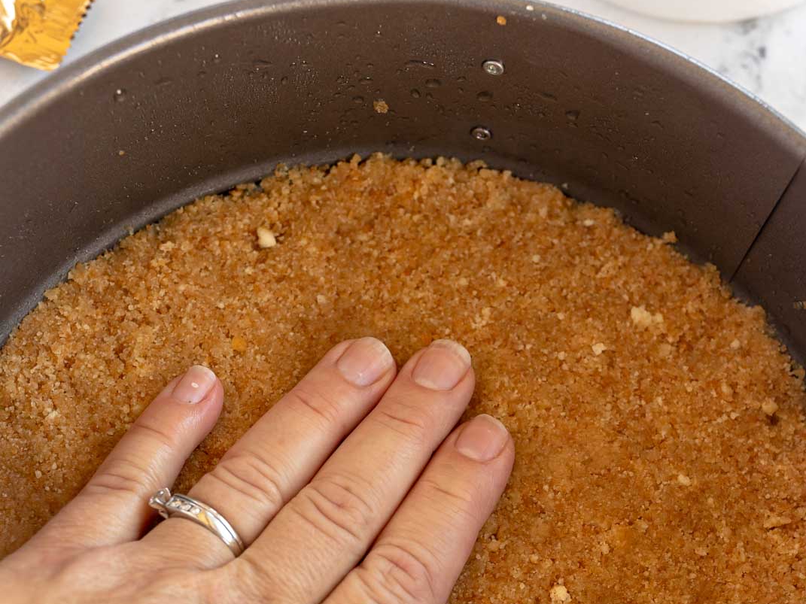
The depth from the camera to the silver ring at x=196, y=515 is 28.5 centimetres.
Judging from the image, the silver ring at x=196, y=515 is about 2.0 centimetres long.
